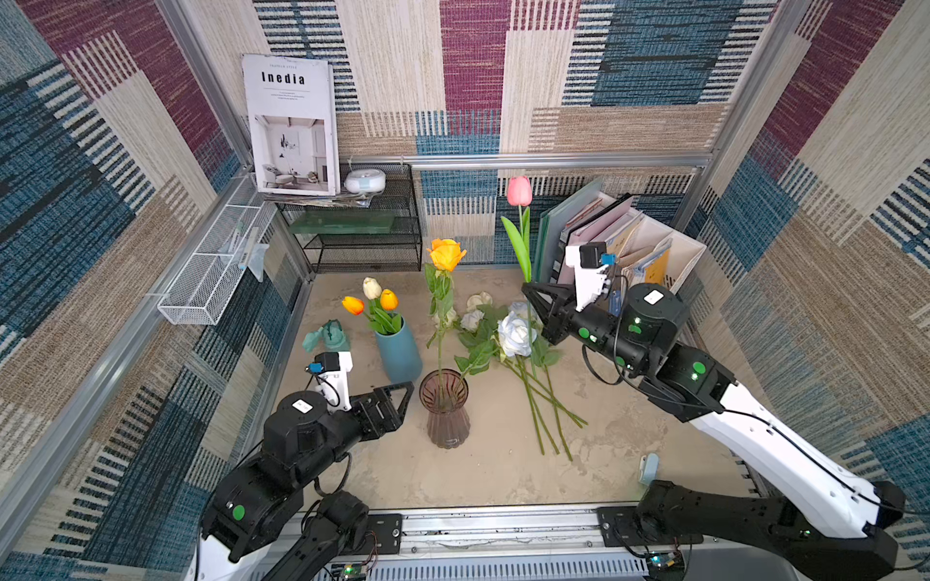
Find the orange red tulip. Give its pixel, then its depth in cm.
(355, 306), 74.3 cm
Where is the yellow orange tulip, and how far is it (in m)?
(389, 300), 0.722 m
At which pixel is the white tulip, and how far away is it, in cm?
(372, 289), 74.6 cm
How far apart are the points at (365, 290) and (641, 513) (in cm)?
68.5
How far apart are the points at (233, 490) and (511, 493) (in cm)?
56.4
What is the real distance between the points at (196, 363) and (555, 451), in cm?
80.4
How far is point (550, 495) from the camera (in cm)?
80.1
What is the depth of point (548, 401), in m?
0.929
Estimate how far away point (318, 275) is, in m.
1.215
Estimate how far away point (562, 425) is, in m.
0.897
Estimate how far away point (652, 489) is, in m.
0.695
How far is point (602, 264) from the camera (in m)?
0.490
